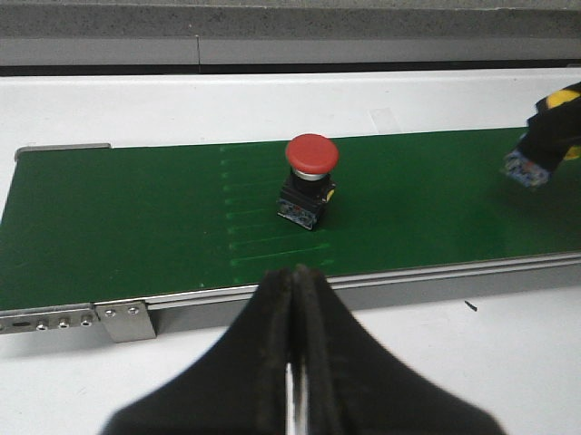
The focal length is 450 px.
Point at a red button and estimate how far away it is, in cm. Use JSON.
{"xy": [311, 153], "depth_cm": 31.4}
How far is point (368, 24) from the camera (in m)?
0.549
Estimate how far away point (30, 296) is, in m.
0.310
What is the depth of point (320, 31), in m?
0.550
